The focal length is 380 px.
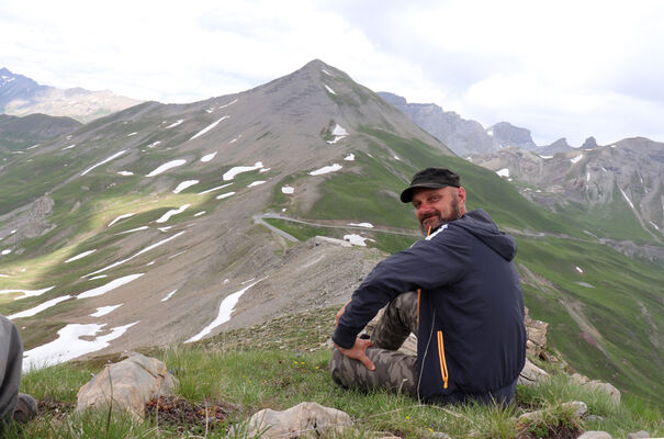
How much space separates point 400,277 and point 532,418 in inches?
74.2

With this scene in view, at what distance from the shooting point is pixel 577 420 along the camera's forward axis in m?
3.79

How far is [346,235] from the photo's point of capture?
72.5 m

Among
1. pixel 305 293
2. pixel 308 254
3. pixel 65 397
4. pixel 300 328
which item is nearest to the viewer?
pixel 65 397

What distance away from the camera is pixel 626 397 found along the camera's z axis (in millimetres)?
5371

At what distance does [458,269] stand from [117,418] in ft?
11.9

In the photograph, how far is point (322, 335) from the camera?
551 inches

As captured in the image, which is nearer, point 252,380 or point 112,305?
point 252,380

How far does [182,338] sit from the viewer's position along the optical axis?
24.4 feet

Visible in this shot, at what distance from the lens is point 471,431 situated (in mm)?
3398

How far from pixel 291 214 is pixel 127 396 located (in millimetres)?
72286

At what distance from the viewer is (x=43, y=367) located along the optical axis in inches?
253

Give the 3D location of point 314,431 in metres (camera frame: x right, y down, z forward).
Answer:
(-0.14, 1.68, 3.01)

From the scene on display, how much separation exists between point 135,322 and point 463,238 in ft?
166

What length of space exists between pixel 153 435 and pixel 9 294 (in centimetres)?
9968

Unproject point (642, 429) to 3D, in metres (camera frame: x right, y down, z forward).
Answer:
(3.19, 2.16, 3.90)

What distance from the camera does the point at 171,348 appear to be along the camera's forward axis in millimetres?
6129

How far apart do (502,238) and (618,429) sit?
86.3 inches

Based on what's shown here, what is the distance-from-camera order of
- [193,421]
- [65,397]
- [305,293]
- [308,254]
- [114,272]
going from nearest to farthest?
[193,421]
[65,397]
[305,293]
[308,254]
[114,272]

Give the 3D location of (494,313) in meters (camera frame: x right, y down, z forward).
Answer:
(1.98, 1.14, 4.63)

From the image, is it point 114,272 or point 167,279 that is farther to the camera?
point 114,272

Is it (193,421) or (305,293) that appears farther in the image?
(305,293)

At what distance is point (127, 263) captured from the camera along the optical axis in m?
73.4
